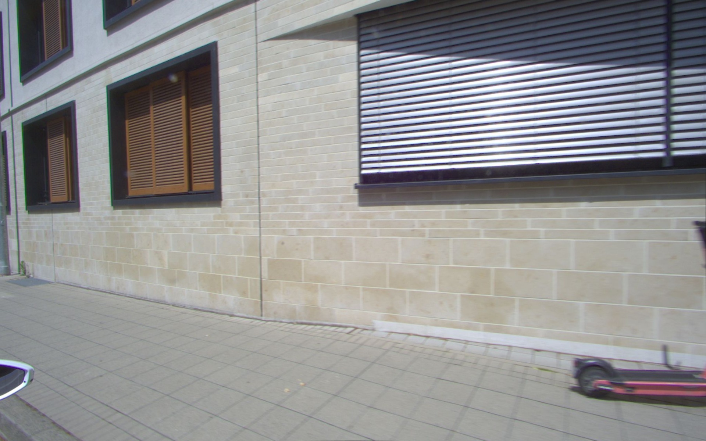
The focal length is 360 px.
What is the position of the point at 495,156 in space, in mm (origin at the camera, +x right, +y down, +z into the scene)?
(1357, -657, 3462)

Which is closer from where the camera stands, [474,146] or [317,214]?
[474,146]

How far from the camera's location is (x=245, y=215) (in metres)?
4.72

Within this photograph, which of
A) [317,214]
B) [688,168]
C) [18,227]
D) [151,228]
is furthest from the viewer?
[18,227]

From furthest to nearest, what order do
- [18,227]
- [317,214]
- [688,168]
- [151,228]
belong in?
[18,227] > [151,228] > [317,214] > [688,168]

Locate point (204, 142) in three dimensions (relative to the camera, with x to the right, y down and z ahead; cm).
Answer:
(-226, -124, 550)

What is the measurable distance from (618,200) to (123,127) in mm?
7453

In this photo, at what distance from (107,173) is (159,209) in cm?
182

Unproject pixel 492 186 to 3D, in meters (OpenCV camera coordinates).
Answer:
(1.34, -0.37, 3.49)

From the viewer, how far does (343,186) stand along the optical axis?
13.4 feet

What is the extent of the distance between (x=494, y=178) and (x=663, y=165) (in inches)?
52.6

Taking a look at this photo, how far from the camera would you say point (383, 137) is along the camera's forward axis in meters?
3.93

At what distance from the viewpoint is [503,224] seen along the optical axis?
3.46 m

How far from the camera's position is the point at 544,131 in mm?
3317

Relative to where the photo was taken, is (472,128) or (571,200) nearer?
(571,200)

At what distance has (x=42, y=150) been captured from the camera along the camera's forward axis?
8.79 metres

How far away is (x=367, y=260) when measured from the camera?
13.1 ft

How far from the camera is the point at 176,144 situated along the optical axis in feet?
18.9

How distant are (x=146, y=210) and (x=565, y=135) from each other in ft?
19.7

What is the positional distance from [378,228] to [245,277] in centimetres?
198

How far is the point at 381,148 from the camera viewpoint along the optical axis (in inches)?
155

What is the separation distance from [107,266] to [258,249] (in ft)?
13.0
